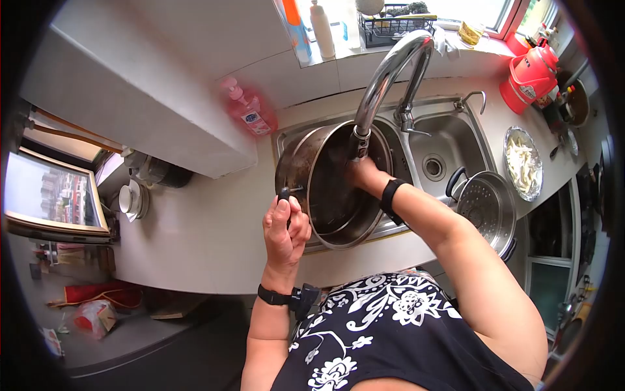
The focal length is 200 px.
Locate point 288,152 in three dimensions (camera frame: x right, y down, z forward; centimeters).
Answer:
(-4.5, -7.2, 40.4)

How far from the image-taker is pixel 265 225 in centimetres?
31.4

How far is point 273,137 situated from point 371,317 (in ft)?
1.94

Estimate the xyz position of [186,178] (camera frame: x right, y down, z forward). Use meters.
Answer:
(-0.441, -0.031, 0.613)

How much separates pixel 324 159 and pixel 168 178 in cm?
52.5

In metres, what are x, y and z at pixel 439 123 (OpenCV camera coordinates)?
(0.511, -0.256, 0.650)

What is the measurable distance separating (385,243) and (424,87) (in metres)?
0.57

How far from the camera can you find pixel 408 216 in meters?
0.32

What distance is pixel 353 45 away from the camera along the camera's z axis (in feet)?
1.51

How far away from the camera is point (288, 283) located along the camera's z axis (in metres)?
0.32

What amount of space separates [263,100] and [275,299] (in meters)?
0.52

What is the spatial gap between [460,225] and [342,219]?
1.065 feet

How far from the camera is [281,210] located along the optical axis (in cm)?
28.1

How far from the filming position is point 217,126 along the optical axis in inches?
17.20

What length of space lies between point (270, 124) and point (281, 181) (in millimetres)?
294

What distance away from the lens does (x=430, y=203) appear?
288 mm

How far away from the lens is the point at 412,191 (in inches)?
12.62

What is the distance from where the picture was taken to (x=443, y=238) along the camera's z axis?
255mm
